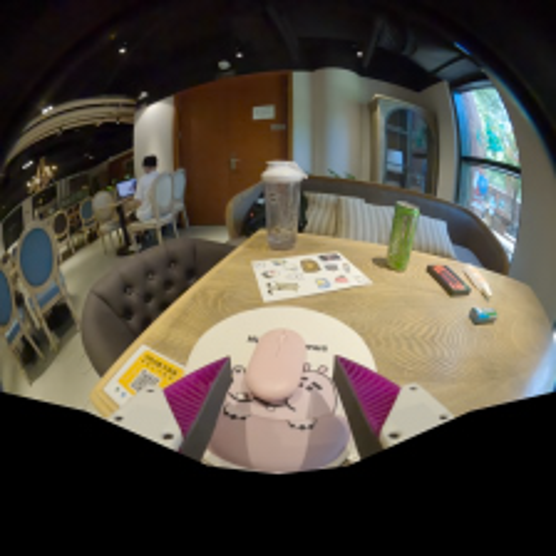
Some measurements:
How far back from the lens is pixel (137, 212) (m)? Tell me briefly. Estimated at 2.1m.
am i right that pixel (199, 363) is further from camera than pixel (249, 219) nope
Pixel (184, 167) farther than pixel (328, 435) by (m)? Answer in a sentence. Pixel (184, 167) is 2.8m farther back.
camera to pixel (202, 229) distance pls
Give it in m. Tell me briefly. Looks like 3.2m.
Quick one: depth of pixel (227, 107) (m)? Answer in a sentence. Pixel (227, 107) sits about 2.4m away.
Find the real distance, not the image one, between pixel (184, 167) and pixel (137, 212). Give it in m. Tell me briefly. approx 1.3m
